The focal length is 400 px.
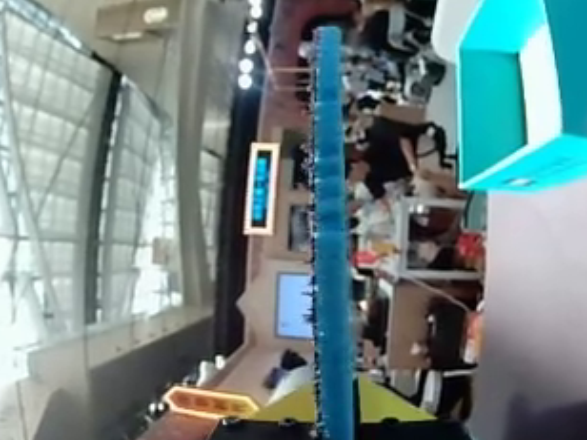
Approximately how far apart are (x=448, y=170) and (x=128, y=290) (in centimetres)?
520.9

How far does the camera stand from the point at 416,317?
260.6 centimetres

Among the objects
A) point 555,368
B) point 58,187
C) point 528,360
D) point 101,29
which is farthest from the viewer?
point 101,29

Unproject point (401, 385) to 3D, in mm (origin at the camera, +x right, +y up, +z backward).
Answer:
(900, -1427, -3154)

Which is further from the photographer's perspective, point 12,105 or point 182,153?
point 182,153

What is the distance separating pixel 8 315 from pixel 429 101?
19.468 ft

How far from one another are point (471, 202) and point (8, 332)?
5.033 m

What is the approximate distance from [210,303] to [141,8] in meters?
5.320

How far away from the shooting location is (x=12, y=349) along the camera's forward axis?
3814mm

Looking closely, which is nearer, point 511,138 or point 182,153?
point 511,138

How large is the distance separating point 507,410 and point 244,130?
23.073ft

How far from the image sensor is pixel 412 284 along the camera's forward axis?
2.625 metres

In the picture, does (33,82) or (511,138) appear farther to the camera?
(33,82)

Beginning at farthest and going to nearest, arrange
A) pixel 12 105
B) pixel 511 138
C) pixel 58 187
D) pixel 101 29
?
pixel 101 29 → pixel 58 187 → pixel 12 105 → pixel 511 138

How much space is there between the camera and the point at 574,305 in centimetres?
47.7

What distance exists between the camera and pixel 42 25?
4600 mm

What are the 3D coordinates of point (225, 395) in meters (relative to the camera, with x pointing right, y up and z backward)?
(-0.918, -2.241, -4.798)

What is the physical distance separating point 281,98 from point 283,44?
0.983 meters

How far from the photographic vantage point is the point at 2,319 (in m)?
3.815

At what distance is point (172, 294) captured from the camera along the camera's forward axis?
672.5 cm

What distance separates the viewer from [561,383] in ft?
1.566

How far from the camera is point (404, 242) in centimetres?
256.0

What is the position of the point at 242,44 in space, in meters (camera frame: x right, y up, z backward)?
(-0.955, 3.101, -6.637)
